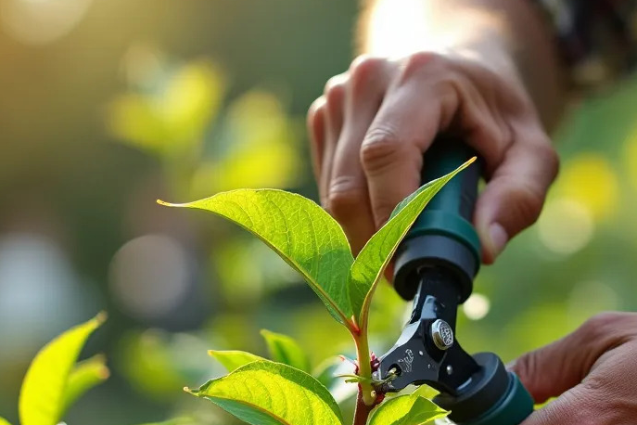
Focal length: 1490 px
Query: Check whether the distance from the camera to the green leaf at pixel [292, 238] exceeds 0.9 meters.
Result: No
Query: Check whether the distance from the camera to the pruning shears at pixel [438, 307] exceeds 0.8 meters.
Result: No
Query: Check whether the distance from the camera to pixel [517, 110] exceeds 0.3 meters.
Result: Yes
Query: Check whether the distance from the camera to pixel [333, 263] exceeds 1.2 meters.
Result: No
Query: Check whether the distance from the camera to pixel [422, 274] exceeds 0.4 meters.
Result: Yes
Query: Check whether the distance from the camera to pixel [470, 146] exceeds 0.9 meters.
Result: No
